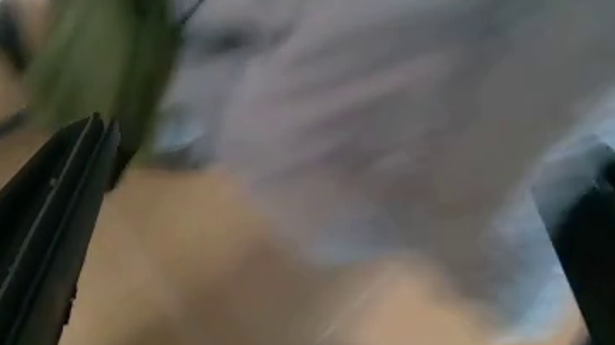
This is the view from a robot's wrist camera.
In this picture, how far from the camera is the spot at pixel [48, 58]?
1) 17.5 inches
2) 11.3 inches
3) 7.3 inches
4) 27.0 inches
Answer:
1
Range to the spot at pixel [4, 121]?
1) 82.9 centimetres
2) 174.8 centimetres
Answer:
1
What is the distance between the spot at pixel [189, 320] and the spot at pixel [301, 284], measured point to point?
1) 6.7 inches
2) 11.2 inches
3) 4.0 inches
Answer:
1
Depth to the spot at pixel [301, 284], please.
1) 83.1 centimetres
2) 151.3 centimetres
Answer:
1
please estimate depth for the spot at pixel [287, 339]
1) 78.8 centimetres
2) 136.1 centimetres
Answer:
1
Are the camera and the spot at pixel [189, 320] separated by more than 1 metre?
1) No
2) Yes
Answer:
1
